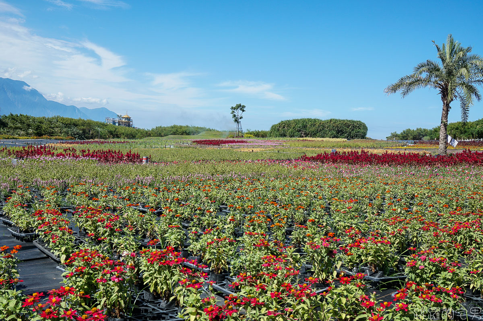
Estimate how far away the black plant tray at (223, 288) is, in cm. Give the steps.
Edge pixels: (212, 283), (234, 292)
Actual span ≈ 26.4 cm
Apparent span = √((234 - 212)² + (292 - 283)²) = 24 px
Focal length ≈ 310 px
Distance from the camera = focal length · actual span / apparent span = 310 · 26.4 / 24 = 341.0 cm
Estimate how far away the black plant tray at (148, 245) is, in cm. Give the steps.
Edge pixels: (138, 242), (160, 245)
Actual span ≈ 34.8 cm
Apparent span = √((160 - 138)² + (245 - 242)²) = 22 px
Distance from the camera = focal length · actual span / apparent span = 310 · 34.8 / 22 = 490.4 cm
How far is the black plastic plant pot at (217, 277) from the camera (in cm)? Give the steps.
Edge pixels: (209, 276), (225, 278)
Actual span ≈ 19.1 cm
Apparent span = √((225 - 209)² + (278 - 276)²) = 16 px
Distance from the camera = focal length · actual span / apparent span = 310 · 19.1 / 16 = 370.1 cm
